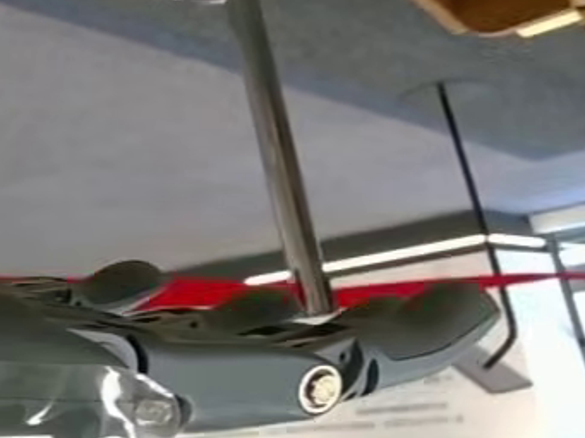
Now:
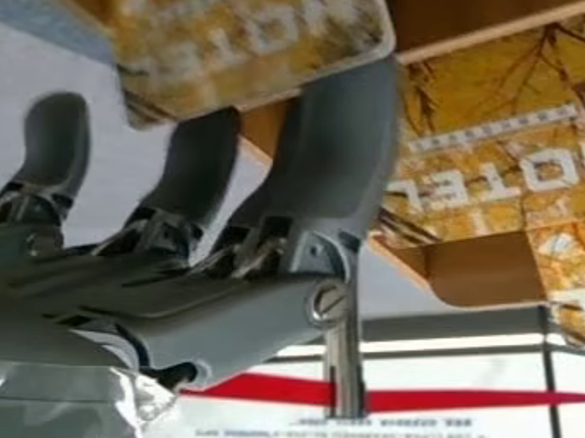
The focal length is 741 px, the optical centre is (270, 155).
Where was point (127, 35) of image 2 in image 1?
out of view
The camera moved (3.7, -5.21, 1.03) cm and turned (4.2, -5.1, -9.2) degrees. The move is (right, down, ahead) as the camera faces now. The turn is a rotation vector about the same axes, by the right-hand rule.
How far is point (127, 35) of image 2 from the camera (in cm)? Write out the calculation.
In image 1: out of view, so can't triangulate
Depth by eye ≈ 16.2 cm
